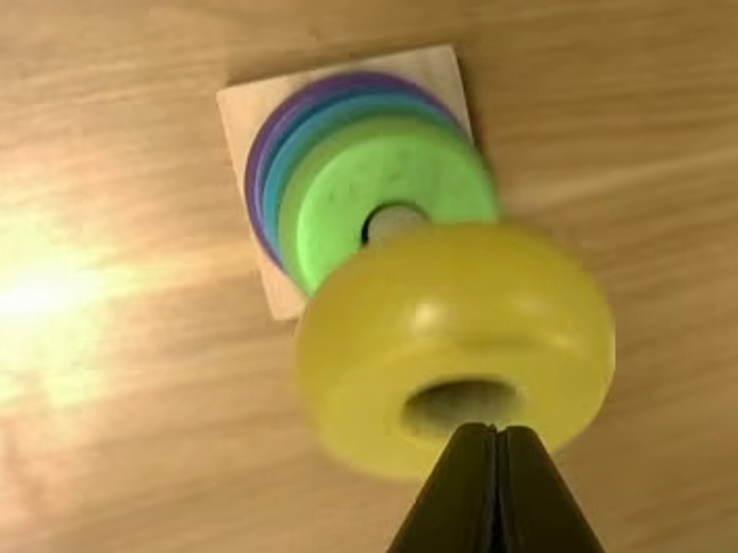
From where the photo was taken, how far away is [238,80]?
0.971 ft

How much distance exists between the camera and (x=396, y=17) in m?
0.295

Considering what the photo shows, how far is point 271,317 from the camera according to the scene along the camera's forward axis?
1.045 ft

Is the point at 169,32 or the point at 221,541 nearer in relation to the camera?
the point at 221,541

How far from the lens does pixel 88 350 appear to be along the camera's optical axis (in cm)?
31.5

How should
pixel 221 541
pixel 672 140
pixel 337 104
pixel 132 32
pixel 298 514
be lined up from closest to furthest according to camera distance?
pixel 221 541, pixel 337 104, pixel 132 32, pixel 672 140, pixel 298 514

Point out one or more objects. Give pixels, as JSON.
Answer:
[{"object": "yellow ring", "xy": [547, 317]}, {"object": "light green ring", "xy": [323, 215]}]

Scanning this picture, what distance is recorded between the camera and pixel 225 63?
0.966 ft

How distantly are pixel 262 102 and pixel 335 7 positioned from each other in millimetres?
47

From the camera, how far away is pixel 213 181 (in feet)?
0.999

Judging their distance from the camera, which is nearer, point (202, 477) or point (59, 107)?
point (59, 107)

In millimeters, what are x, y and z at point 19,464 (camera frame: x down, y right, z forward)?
(67, -125, 323)

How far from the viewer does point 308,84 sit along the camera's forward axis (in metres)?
0.273

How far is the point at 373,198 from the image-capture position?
190 mm

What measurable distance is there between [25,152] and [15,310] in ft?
0.185

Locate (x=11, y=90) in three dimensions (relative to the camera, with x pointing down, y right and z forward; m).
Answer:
(-0.064, -0.120, 0.291)

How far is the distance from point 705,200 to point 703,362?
0.072m

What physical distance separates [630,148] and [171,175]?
0.579ft
